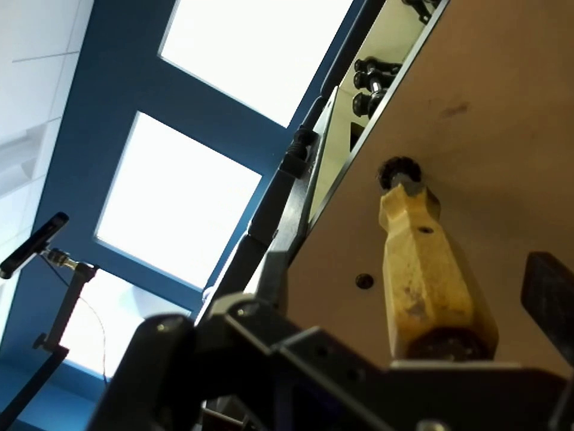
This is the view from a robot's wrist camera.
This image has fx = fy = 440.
What's the depth to the spot at pixel (51,54) (cm)? roughly 378 cm
Say the depth of the spot at pixel (147,147). (Unit: cm) roughly 447 cm
The spot at pixel (119,248) is how far from the camera (cm)? roughly 496 cm
Tell me how far into the scene the spot at pixel (185,237) sits, measured from the camera. (Unit: cm) roughly 484 cm
Need depth of the spot at pixel (539,388) from the camera. (Unit: cm) roughly 9 cm
Give me the depth of the spot at pixel (105,94). (Unit: cm) roughly 427 cm
Distance of the spot at pixel (256,190) from camera < 200 cm? Answer yes or no. no
